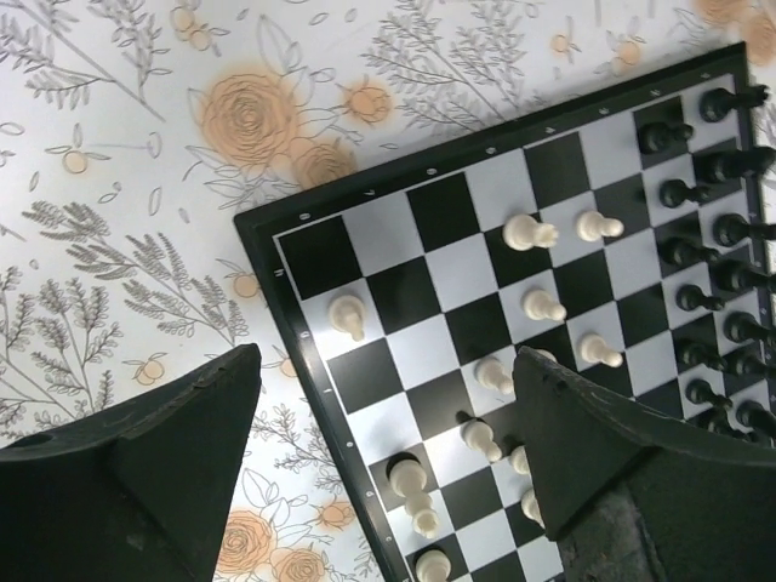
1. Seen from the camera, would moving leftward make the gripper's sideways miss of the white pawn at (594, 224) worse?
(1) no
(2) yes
(2) yes
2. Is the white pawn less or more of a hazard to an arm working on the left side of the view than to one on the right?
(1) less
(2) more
(1) less
